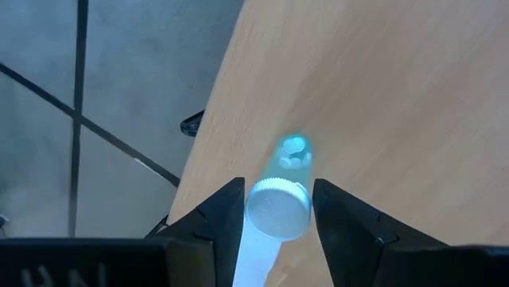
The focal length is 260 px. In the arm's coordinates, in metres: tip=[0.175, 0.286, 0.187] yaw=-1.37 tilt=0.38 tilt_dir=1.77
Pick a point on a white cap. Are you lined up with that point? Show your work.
White cap: at (278, 204)
Going straight down, the gripper lands at: (280, 191)
Offset right in the image ~ 0.002 m
Offset up in the image ~ 0.002 m
Image right, in the arm's axes = (cos(yaw), sin(yaw)) = (cos(-1.37), sin(-1.37)) = (0.199, -0.980)
Image up, in the arm's axes = (-sin(yaw), cos(yaw)) = (0.980, 0.199)
Move = offset right * image right + offset up * image up = 0.002 * (0.199, -0.980) + 0.002 * (0.980, 0.199) = (0.002, -0.002) m
Goal = tip + move = (0.175, 0.286) + (0.002, -0.002) = (0.177, 0.284) m
Distance to move = sqrt(0.002**2 + (-0.002)**2) = 0.003 m
Lined up (within 0.02 m)? 0.003 < 0.02, so yes
